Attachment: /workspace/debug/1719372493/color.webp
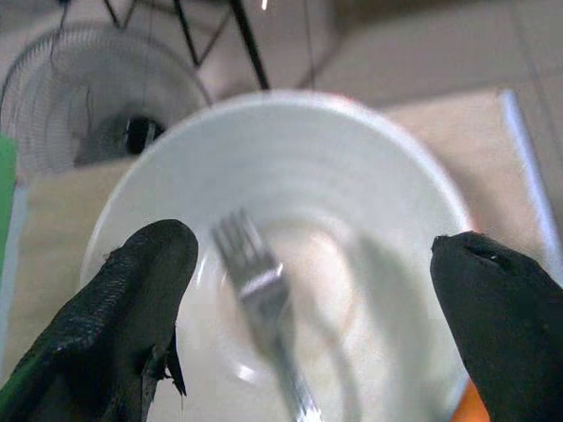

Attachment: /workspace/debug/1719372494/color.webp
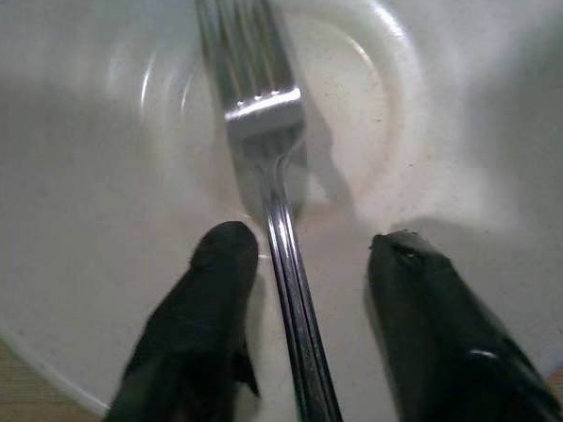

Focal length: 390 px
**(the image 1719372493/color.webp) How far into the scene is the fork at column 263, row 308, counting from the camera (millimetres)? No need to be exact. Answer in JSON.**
{"estimate_mm": 175}

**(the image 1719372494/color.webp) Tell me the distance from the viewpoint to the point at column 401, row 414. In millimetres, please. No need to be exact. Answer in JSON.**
{"estimate_mm": 78}

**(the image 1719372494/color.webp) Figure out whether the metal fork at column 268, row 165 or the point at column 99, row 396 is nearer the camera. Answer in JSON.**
{"estimate": "point at column 99, row 396"}

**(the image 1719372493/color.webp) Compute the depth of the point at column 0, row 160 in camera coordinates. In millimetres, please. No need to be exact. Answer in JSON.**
{"estimate_mm": 262}

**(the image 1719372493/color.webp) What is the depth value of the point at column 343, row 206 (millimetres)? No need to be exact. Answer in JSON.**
{"estimate_mm": 177}

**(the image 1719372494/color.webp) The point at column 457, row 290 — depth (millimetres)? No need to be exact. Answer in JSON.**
{"estimate_mm": 70}

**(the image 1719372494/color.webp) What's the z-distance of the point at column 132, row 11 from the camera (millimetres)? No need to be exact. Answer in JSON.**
{"estimate_mm": 118}

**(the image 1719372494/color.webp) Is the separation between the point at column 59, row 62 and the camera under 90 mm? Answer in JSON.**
{"estimate": false}

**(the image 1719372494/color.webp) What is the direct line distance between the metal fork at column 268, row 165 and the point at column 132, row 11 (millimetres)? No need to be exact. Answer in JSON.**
{"estimate_mm": 64}

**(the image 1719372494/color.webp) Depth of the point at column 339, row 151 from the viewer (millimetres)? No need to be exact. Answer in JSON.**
{"estimate_mm": 122}

